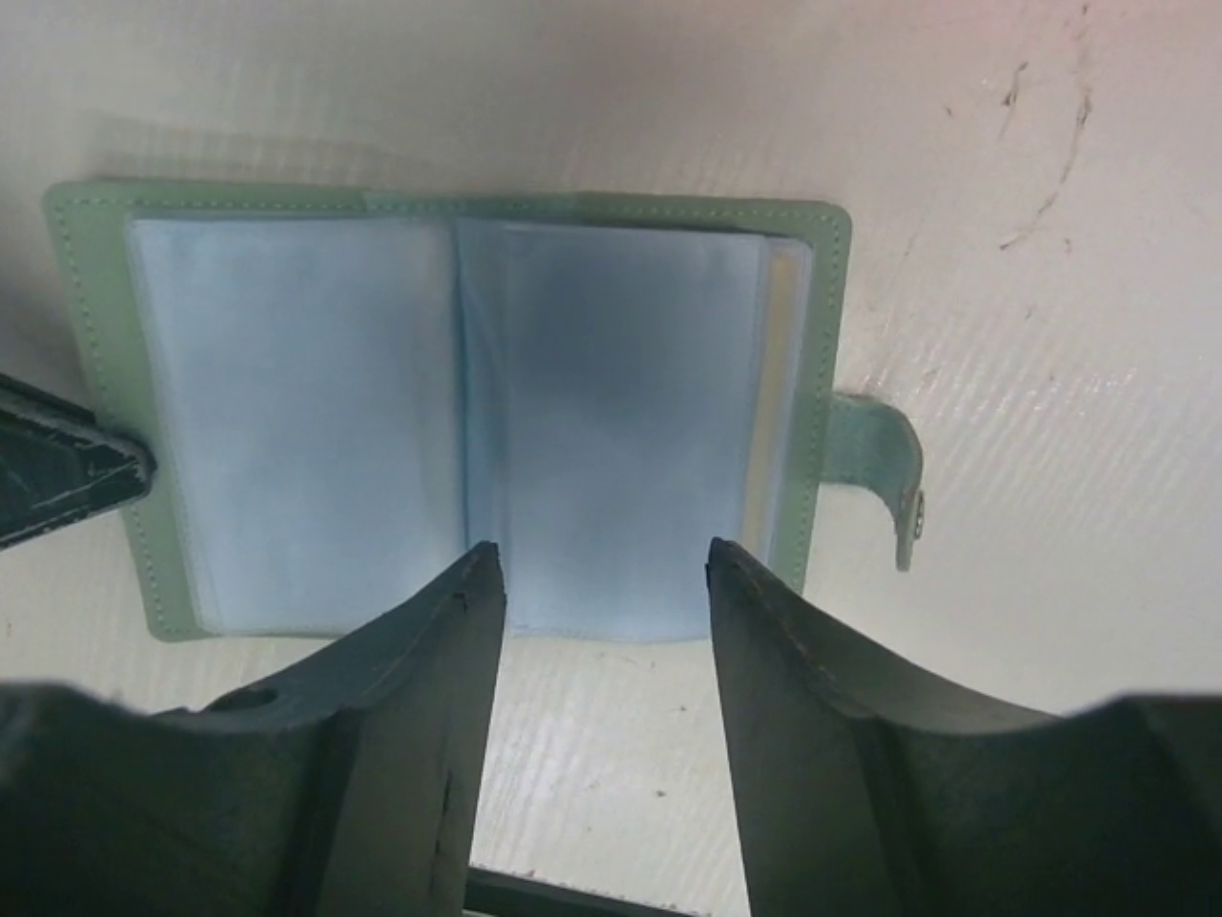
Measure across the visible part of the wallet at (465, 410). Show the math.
Real span ≈ 18.2 cm
Edges: (96, 410), (894, 410)
Span in the image = 894 − 96 = 798 px
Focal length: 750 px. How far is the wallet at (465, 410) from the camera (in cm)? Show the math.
Depth = focal length × real span / span in the image = 750 × 18.2 / 798 = 17.1 cm
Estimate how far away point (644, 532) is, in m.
0.18
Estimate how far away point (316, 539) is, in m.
0.18
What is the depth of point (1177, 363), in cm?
17.5
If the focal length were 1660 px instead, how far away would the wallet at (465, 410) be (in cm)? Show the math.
Depth = focal length × real span / span in the image = 1660 × 18.2 / 798 = 37.9 cm
